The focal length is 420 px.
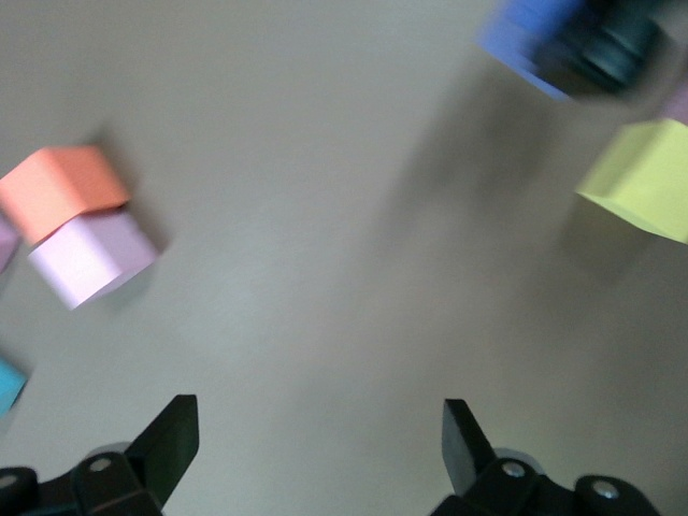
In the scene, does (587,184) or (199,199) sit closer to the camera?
(587,184)

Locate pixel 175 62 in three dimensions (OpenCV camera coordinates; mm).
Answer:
(-151, -176, 363)

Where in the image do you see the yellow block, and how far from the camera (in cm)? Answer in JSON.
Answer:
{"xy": [645, 177], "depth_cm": 27.3}

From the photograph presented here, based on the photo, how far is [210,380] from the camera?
451 millimetres

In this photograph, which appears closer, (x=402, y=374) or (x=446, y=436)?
(x=446, y=436)

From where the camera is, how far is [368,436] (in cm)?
43.6

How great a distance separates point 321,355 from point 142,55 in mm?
322

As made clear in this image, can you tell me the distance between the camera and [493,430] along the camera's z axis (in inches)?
16.12

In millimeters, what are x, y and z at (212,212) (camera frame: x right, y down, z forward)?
(-129, -48, 397)

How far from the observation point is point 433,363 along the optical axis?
40.1 centimetres

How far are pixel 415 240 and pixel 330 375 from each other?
16.4cm

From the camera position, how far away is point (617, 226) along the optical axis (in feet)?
1.118

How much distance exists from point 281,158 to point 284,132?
0.88 inches

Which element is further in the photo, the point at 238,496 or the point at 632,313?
the point at 238,496

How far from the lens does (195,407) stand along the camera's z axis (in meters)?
0.150

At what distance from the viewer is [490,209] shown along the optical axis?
1.161 ft

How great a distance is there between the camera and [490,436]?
0.412 meters

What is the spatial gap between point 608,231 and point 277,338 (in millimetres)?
315
